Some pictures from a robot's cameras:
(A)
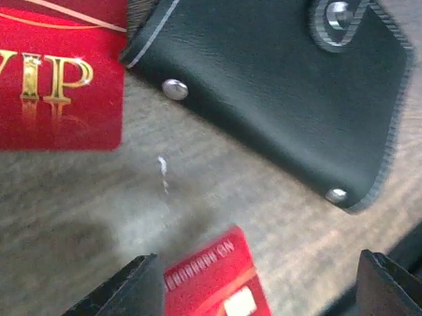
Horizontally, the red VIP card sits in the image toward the left.
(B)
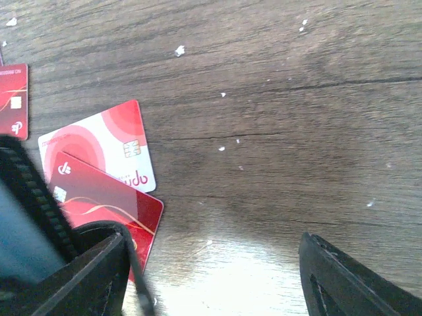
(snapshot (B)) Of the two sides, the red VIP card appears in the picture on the left.
